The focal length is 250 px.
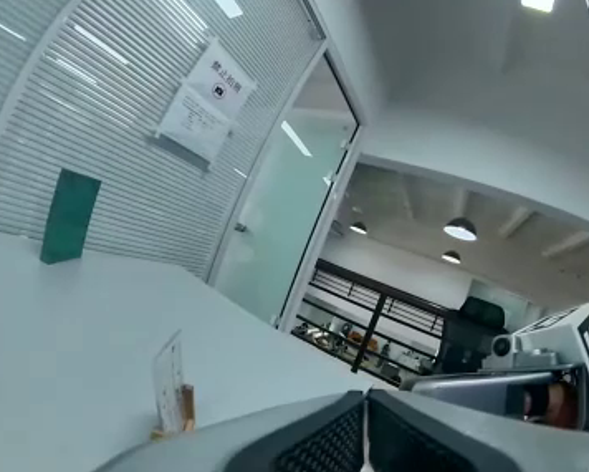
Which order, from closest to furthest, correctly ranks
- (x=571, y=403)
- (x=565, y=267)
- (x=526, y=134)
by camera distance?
1. (x=571, y=403)
2. (x=526, y=134)
3. (x=565, y=267)

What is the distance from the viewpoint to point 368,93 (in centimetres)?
217.9

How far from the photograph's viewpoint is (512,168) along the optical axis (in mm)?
1660

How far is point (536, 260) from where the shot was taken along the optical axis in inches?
147.48

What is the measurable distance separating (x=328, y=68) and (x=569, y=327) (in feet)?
7.248

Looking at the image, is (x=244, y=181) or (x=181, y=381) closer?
(x=181, y=381)

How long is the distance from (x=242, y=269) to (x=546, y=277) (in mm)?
5964

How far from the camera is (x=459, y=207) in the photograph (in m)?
4.519

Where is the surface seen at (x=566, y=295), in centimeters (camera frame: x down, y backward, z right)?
(114.0, -318.9, 570.7)

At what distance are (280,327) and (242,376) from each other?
193.9 centimetres

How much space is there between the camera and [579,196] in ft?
4.149

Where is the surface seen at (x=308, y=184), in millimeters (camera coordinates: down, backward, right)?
(-438, -2161, 111)

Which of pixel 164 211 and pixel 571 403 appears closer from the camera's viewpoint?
pixel 571 403

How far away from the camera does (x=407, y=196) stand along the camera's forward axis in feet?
16.669

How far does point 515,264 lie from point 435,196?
2376 millimetres

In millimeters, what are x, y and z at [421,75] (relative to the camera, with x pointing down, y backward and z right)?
(-1901, -2402, 1306)

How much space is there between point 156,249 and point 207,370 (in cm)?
87.1

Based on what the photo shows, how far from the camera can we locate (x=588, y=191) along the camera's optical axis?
122.6 centimetres

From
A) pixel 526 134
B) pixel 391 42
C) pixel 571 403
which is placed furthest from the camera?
pixel 391 42

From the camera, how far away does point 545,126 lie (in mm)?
1572

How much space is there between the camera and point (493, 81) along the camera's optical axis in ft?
6.401

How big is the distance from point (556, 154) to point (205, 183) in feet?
9.242

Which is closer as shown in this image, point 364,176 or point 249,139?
point 249,139
